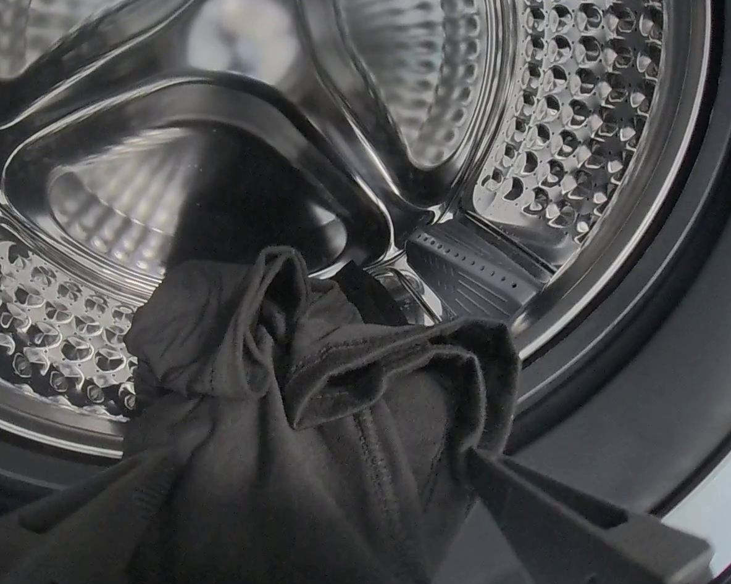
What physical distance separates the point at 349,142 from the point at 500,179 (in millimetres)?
149

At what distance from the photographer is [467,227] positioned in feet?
0.990

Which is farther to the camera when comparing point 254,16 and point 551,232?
point 551,232

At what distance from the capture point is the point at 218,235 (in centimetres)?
28.0

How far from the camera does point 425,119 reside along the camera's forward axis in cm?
28.9

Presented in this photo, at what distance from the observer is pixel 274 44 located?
0.589 ft

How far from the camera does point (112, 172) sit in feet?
0.681

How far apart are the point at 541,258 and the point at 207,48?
11.32 inches

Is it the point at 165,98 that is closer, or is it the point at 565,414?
the point at 565,414

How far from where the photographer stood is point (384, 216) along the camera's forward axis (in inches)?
12.72

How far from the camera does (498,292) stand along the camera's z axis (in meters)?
0.217

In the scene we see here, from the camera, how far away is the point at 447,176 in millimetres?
331

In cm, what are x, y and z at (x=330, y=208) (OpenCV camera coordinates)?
(-3.2, -8.1, 30.3)

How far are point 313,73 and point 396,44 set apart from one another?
0.086m

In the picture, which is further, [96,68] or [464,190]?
[464,190]

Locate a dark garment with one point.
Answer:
(306,514)

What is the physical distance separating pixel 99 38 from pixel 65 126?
73mm

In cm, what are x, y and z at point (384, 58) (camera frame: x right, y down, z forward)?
(2.1, -19.3, 23.3)

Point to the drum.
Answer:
[219,32]
